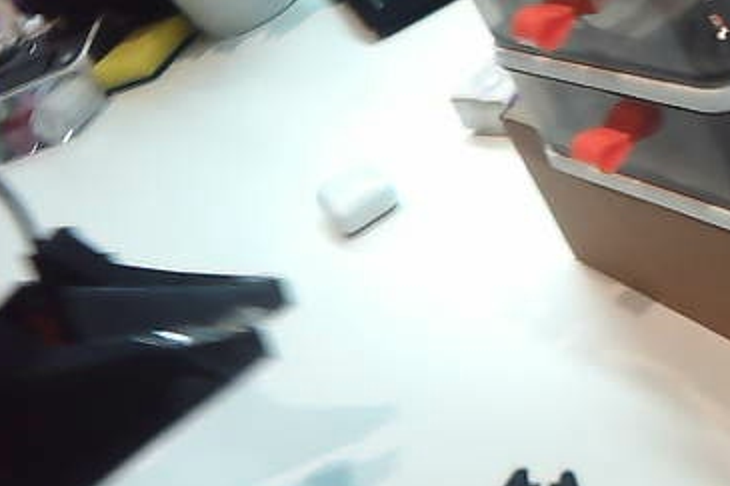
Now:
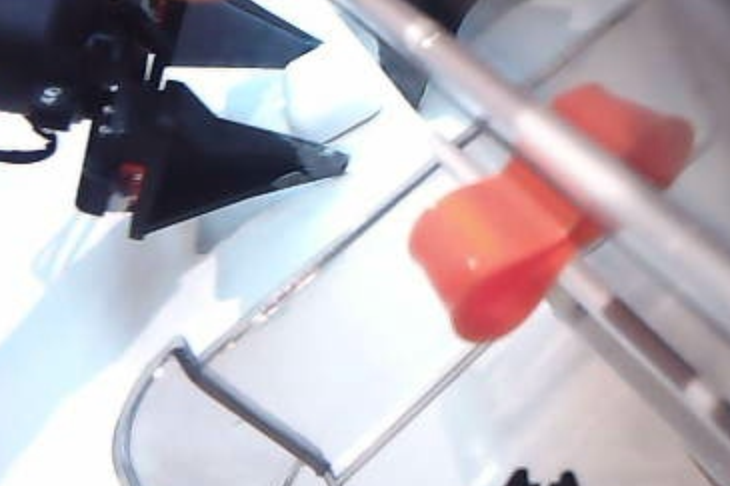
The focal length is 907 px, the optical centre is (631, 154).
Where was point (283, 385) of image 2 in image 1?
[363, 369]
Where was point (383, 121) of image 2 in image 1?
[402, 207]
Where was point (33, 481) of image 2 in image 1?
[158, 484]
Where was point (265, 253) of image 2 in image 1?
[324, 306]
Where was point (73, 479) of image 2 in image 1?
[196, 471]
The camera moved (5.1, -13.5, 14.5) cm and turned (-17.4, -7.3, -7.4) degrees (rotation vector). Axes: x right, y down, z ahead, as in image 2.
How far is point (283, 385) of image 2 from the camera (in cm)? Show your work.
Same point in image 1: (363, 369)
Lens distortion: small
Without the rotation = (363, 369) rotated by (17.4, 7.3, 7.4) degrees = (482, 61)
Parallax in y = 61 - 385 = -324 px
Pixels from centre = 61 - 154 = -93 px
Depth = (focal length * move down - pixels from centre * move ahead) / parallax = (907 * (-13.5) - (-93) * 14.5) / (-324) = (-12244.5 - (-1348.5)) / (-324) = -10896 / (-324) = 33.6 cm
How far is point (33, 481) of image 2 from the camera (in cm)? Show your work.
Same point in image 1: (158, 484)
Lens distortion: small
Without the rotation = (158, 484) rotated by (17.4, 7.3, 7.4) degrees = (298, 137)
Parallax in y = 137 - 481 = -344 px
Pixels from centre = 137 - 154 = -17 px
Depth = (focal length * move down - pixels from centre * move ahead) / parallax = (907 * (-13.5) - (-17) * 14.5) / (-344) = (-12244.5 - (-246.5)) / (-344) = -11998 / (-344) = 34.9 cm
